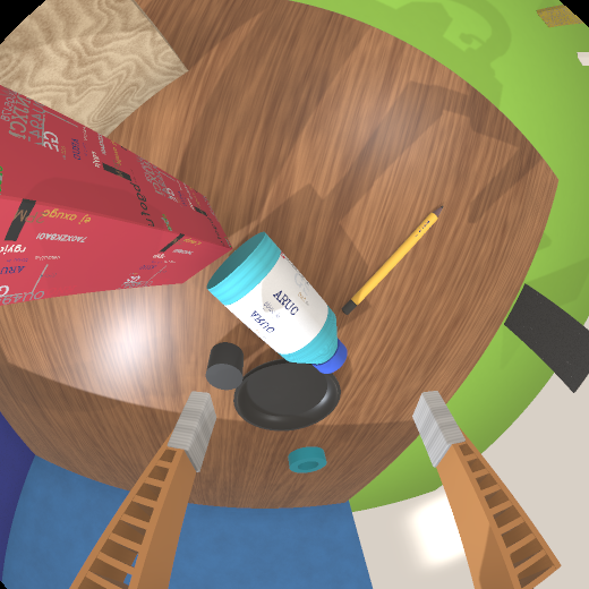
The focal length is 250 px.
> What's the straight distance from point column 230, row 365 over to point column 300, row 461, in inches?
9
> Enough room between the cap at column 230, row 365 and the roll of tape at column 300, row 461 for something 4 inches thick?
Yep
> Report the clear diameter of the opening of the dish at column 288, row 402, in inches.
4
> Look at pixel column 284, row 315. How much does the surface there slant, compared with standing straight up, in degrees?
77
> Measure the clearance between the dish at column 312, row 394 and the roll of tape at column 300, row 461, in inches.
3
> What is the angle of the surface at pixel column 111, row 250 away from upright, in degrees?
26
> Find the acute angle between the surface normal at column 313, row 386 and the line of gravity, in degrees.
0
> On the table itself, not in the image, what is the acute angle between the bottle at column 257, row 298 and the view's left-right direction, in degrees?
52
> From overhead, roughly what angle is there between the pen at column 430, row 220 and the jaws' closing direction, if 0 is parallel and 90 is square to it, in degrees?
51
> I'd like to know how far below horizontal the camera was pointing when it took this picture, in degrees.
62
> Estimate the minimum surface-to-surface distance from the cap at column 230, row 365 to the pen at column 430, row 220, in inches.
4
